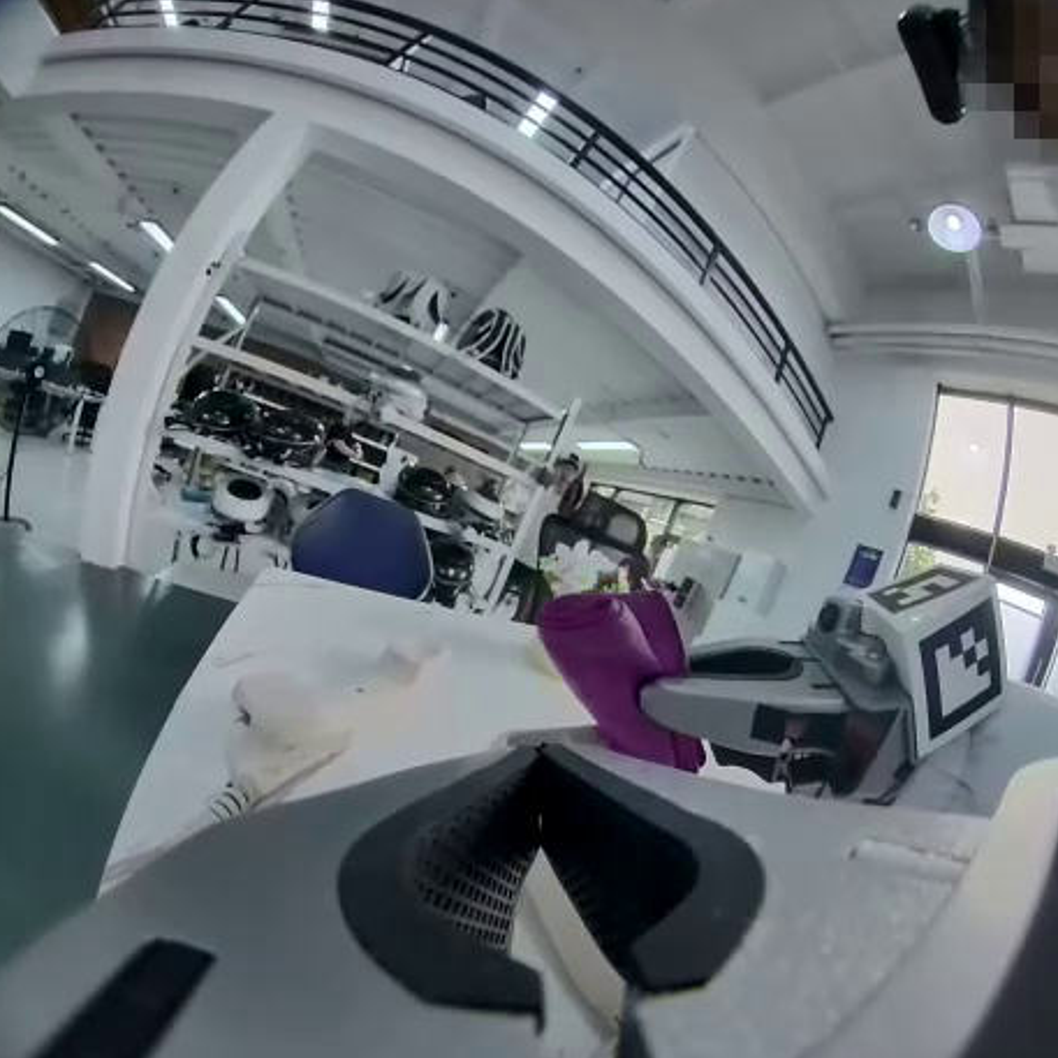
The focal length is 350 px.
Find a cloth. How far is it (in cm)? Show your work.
Pixel: (614, 670)
Edge pixels: (575, 693), (686, 672)
Size in the image = √((686 - 575)² + (693 - 672)²) = 113 px
True size ≈ 6.3 cm
Distance = focal length × true size / size in the image = 350 × 6.3 / 113 = 19.5 cm
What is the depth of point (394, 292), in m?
1.425
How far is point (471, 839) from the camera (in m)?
0.068
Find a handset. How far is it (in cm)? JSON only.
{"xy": [302, 711], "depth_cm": 18.3}
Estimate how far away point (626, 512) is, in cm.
136.4
